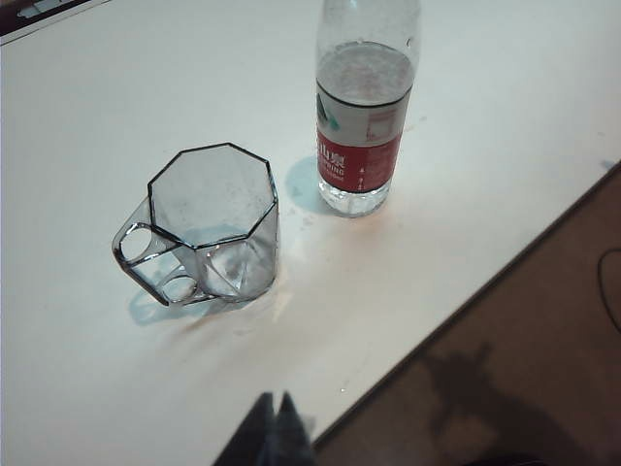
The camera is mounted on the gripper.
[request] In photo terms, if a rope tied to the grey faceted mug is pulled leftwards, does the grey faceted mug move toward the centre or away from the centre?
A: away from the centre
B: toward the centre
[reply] A
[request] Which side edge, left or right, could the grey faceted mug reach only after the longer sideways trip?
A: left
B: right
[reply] B
